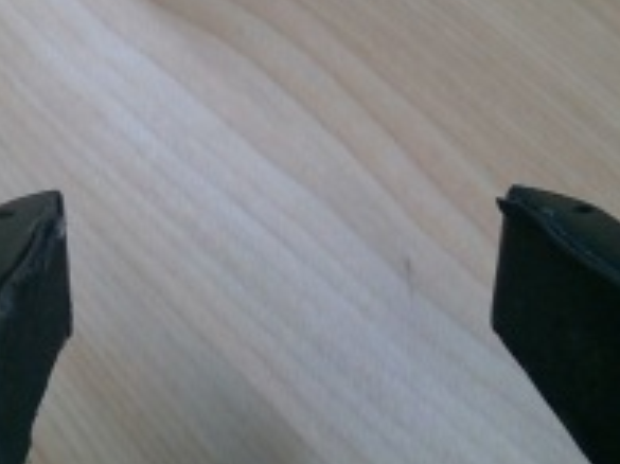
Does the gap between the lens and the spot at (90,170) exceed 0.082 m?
yes

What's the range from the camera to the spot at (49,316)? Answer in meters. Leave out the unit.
0.086

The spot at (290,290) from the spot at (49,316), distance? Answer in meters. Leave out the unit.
0.076

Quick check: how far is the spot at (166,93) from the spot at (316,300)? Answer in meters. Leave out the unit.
0.062

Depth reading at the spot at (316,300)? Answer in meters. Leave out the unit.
0.157

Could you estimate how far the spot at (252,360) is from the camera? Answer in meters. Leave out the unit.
0.147

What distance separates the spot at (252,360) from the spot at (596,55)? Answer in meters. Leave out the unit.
0.142

